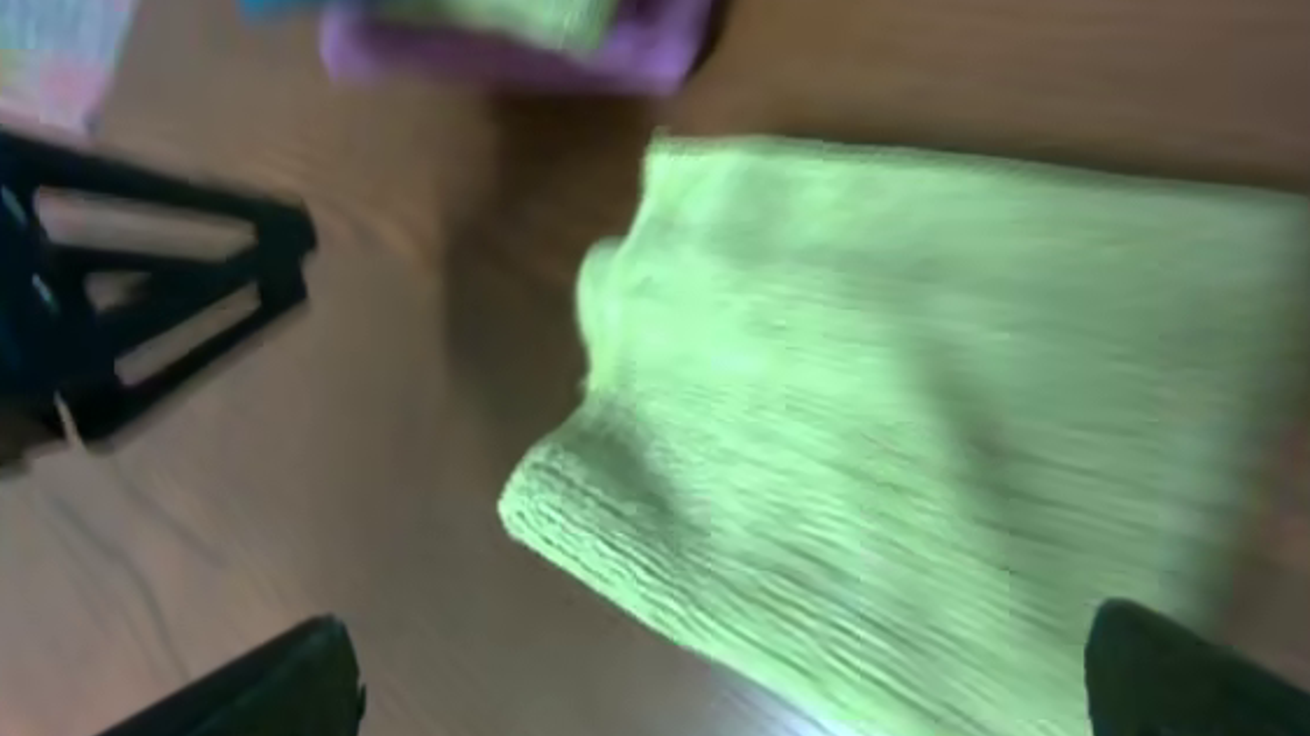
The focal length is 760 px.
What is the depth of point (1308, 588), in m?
0.143
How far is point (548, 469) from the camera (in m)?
0.193
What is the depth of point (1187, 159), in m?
0.166
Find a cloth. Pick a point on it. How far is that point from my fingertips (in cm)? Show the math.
Where the fingertips would meet: at (702, 668), depth ≈ 9.5 cm
Cloth: at (945, 418), depth ≈ 17.0 cm
Forward = object depth − fingertip depth = 17.0 − 9.5 = 7.5 cm
Right of the fingertips ≈ 5.4 cm
Down from the fingertips ≈ -2.9 cm
Distance = √(forward² + right² + down²) = √(7.5² + 5.4² + (-2.9)²) = 9.7 cm
